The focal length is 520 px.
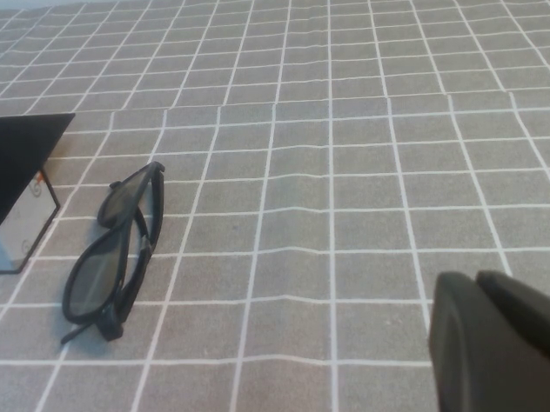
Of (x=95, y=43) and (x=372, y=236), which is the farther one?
(x=95, y=43)

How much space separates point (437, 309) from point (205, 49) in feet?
1.708

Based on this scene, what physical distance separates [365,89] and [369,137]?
0.081m

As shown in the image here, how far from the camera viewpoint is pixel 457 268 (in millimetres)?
305

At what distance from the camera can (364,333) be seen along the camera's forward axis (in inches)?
10.80

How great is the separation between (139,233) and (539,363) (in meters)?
0.298

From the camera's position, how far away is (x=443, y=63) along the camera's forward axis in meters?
0.507

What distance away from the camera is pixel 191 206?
0.370m

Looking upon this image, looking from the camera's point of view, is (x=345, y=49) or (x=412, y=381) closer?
(x=412, y=381)

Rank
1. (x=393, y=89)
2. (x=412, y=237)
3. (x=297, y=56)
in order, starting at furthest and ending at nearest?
(x=297, y=56) > (x=393, y=89) > (x=412, y=237)

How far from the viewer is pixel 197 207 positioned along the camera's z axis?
0.368 meters

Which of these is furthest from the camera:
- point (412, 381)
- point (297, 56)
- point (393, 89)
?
point (297, 56)

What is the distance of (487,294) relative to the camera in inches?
4.02

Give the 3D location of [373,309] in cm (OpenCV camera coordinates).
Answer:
(5.4, 5.6, 28.6)

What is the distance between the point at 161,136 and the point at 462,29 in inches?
13.52

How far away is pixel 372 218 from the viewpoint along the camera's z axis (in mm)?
344

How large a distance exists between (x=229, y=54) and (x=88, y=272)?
33.0cm

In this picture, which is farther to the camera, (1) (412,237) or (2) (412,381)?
(1) (412,237)

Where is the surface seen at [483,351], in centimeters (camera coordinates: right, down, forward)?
(3.2, 2.3, 8.2)

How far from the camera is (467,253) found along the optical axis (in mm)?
313

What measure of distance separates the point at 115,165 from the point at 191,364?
0.206 metres

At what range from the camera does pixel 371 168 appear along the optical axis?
1.269 ft

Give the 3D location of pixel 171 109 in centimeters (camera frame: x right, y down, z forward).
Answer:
(-9.6, -8.9, 48.4)
